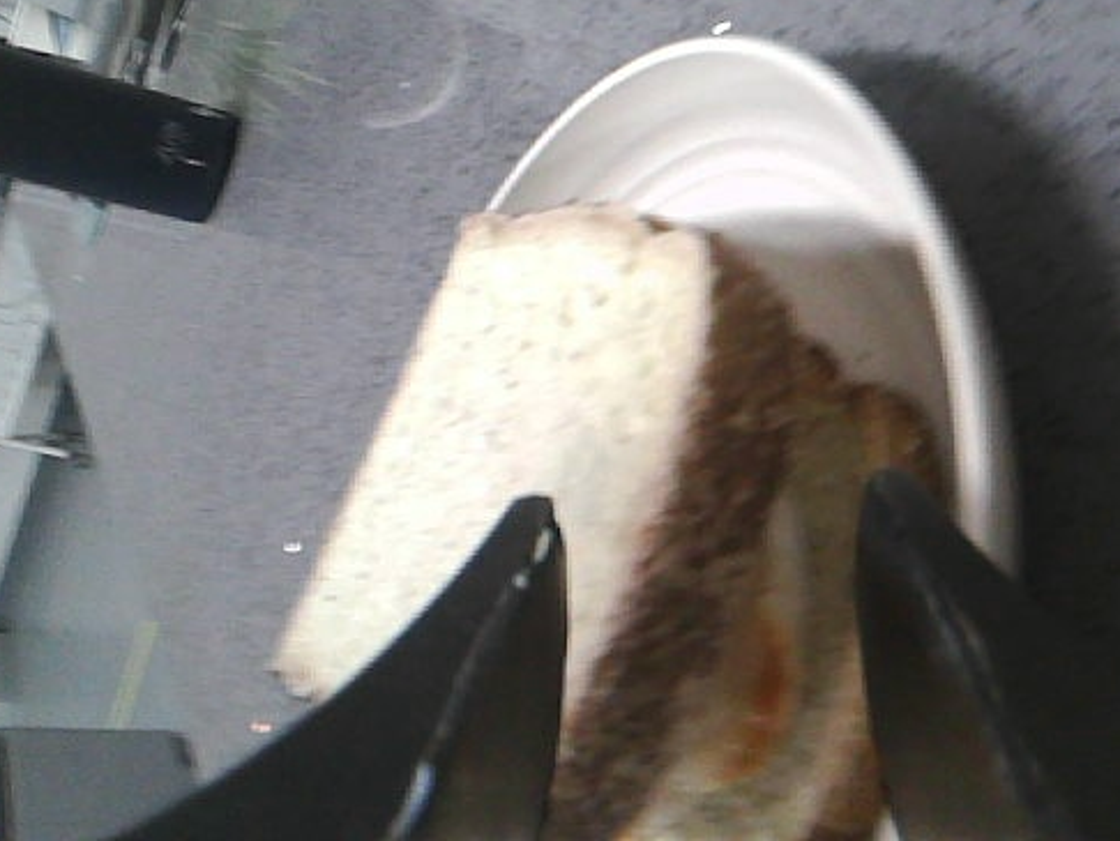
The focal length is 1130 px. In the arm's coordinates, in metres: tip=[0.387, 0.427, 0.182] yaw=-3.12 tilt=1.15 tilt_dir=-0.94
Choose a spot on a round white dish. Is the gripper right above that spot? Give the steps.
Round white dish: at (738, 137)
Going straight down, the gripper lands at: (1114, 636)
Error right in the picture ≈ -0.056 m
Error up in the picture ≈ 0.105 m
Picture right, in the arm's axes = (cos(yaw), sin(yaw)) = (cos(-3.12), sin(-3.12)) = (-1.000, -0.022)
Picture up, in the arm's axes = (-sin(yaw), cos(yaw)) = (0.022, -1.000)
Move = error right × picture right + error up × picture up = -0.056 × (-1.000, -0.022) + 0.105 × (0.022, -1.000) = (0.058, -0.104) m
New position = tip + move = (0.387, 0.427) + (0.058, -0.104) = (0.445, 0.323) m
Distance to move = √(0.058² + (-0.104)²) = 0.119 m
Lined up (within 0.02 m)? 0.119 ≥ 0.02, so no
